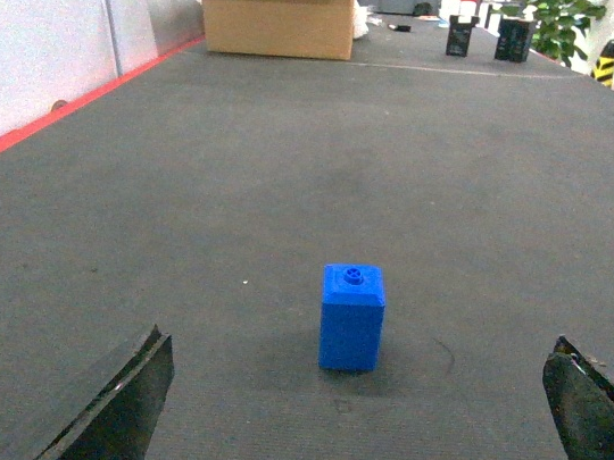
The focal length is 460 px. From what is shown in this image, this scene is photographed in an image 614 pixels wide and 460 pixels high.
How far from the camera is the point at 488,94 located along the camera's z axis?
43.79 inches

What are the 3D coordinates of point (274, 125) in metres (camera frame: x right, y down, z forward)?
(-0.060, -0.194, 0.850)

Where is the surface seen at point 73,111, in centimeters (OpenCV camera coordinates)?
(-44.7, -22.7, 88.9)

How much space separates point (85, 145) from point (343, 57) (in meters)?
0.894

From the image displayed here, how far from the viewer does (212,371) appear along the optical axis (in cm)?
34.9

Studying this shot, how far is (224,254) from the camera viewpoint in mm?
482

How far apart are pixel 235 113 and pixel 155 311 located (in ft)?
1.942

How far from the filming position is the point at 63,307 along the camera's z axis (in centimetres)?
41.0

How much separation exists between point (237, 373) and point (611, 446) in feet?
0.980

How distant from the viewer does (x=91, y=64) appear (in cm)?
102.6

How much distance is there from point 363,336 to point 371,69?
43.99 inches

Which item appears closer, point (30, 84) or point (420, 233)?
point (420, 233)

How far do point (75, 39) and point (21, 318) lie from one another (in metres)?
0.774

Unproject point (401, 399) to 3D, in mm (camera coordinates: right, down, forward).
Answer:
(69, 123, 330)

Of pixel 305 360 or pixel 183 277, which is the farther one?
pixel 183 277

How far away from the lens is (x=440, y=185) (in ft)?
2.124

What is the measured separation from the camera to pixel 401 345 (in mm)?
375

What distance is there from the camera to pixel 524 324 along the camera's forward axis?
40.0cm

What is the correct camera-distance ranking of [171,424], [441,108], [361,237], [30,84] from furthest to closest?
1. [441,108]
2. [30,84]
3. [361,237]
4. [171,424]

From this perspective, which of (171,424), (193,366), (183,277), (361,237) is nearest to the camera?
(171,424)

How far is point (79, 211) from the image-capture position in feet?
1.831

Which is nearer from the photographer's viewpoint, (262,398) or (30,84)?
(262,398)

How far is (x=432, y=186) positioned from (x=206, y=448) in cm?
47.2
